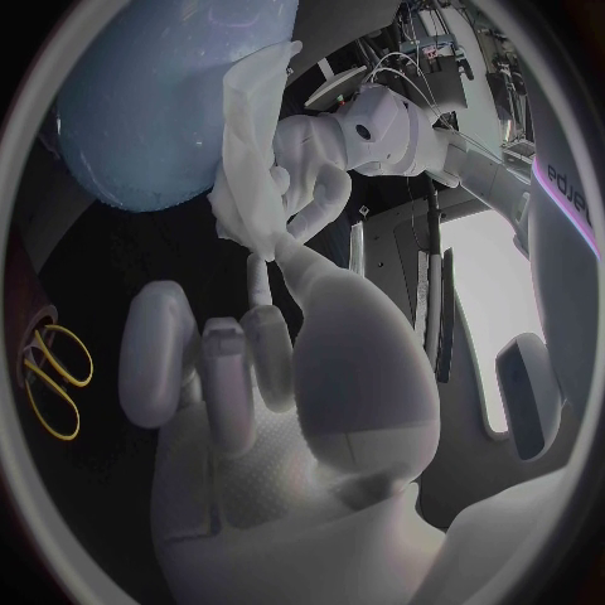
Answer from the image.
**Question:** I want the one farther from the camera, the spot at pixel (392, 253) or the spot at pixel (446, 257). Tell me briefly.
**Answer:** the spot at pixel (392, 253)

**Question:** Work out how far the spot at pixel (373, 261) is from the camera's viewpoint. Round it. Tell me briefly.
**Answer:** I'd say 2.1 m.

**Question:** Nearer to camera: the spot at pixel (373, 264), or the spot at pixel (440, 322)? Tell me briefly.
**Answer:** The spot at pixel (440, 322), it seems.

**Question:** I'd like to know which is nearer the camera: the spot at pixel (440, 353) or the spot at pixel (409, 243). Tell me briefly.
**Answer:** The spot at pixel (440, 353) is nearer the lens.

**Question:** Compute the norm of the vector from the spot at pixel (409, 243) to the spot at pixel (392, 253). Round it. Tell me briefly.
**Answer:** approx 0.3 m

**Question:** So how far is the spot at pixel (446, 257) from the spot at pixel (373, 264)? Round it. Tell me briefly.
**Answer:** Around 1.7 m, point to point.

